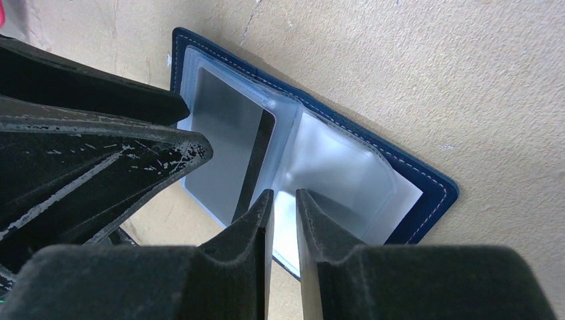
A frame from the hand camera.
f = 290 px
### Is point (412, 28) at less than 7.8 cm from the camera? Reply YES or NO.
NO.

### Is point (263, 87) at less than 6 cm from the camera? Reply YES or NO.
NO.

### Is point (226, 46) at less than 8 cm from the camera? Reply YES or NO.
NO.

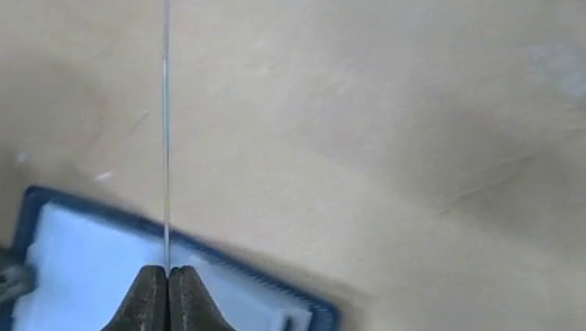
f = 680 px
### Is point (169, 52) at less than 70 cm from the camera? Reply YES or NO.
YES.

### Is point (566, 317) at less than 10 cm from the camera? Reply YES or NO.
NO.

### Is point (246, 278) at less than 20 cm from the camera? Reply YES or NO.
NO.

